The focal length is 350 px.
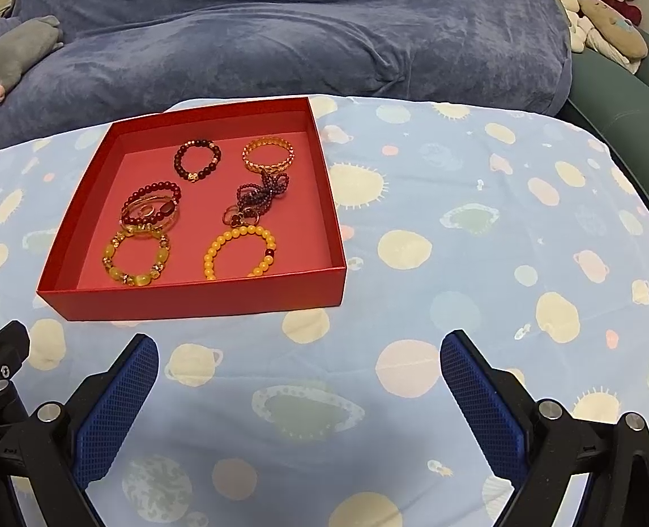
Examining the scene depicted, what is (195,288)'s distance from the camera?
0.725ft

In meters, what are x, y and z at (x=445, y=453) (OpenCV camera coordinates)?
(0.082, 0.128, 0.202)

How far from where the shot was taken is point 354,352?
0.246 meters

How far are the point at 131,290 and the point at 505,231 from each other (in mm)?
332

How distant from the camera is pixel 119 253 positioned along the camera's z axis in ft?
0.946

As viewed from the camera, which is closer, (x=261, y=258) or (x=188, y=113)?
(x=261, y=258)

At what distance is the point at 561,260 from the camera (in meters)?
0.298

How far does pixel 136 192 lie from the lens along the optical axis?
329 mm

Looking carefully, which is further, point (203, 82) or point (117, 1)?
point (117, 1)

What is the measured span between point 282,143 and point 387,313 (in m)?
0.230

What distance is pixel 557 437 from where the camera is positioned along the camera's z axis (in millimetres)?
55

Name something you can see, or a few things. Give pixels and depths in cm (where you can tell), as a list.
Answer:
- gold bangle (268, 154)
- cloth-covered table (496, 256): 29.8 cm
- dark bead bracelet (197, 160)
- orange bead bracelet (240, 252)
- shallow red tray (196, 301): 23.5 cm
- yellow stone bracelet (137, 259)

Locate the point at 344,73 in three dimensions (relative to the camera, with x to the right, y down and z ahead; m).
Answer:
(0.055, -0.472, 0.786)

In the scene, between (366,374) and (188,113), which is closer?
(366,374)

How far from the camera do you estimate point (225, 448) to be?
20.2 centimetres

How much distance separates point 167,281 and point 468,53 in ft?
3.072

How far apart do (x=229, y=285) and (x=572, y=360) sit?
0.927 feet

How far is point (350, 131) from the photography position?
0.404 meters
